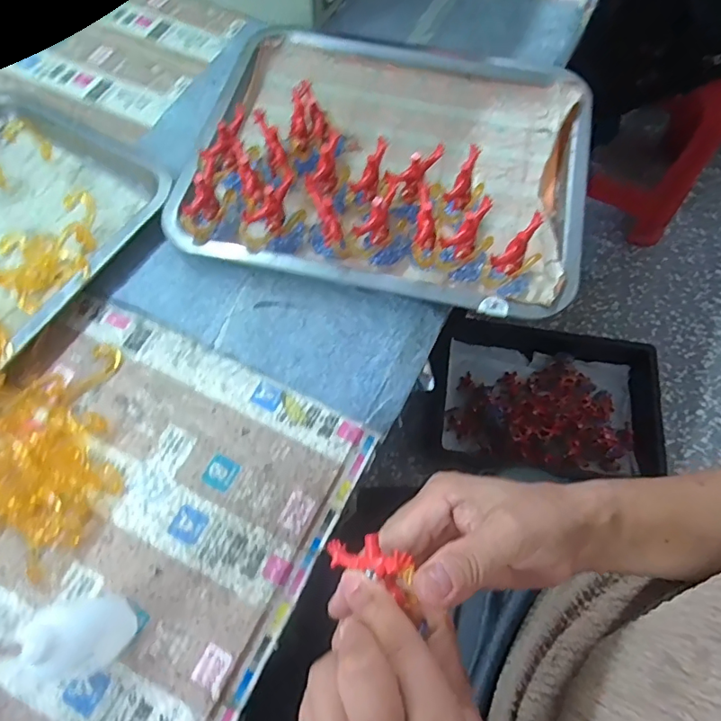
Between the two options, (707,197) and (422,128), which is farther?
(707,197)

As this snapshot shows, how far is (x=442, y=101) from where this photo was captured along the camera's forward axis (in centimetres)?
46.0

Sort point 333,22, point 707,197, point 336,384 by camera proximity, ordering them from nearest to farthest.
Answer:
point 336,384 → point 333,22 → point 707,197

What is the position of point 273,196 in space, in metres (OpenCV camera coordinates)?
(-0.062, -0.117, 0.365)

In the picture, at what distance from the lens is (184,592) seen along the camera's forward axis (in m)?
0.301

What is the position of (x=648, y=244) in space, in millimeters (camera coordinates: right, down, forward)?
(708, -286, 1257)

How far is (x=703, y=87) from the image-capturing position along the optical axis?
935 mm

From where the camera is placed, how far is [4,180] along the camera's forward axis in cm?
41.8

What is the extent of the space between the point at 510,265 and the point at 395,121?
0.619 feet

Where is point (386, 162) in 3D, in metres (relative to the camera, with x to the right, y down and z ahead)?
(0.022, -0.171, 0.441)

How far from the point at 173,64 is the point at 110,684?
1.662ft

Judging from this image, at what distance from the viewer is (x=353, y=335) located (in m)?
0.372

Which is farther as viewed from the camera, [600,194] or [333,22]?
[600,194]

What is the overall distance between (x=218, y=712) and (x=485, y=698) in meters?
0.197

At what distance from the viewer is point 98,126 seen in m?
0.440

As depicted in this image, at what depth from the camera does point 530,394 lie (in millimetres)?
1058

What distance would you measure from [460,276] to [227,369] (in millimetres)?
185

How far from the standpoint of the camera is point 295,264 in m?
0.376

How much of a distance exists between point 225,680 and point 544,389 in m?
0.925

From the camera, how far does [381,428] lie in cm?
35.0

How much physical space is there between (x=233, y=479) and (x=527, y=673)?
24.7 centimetres

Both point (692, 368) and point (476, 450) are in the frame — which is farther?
point (692, 368)

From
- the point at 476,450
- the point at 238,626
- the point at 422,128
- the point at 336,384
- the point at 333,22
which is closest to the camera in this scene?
the point at 238,626
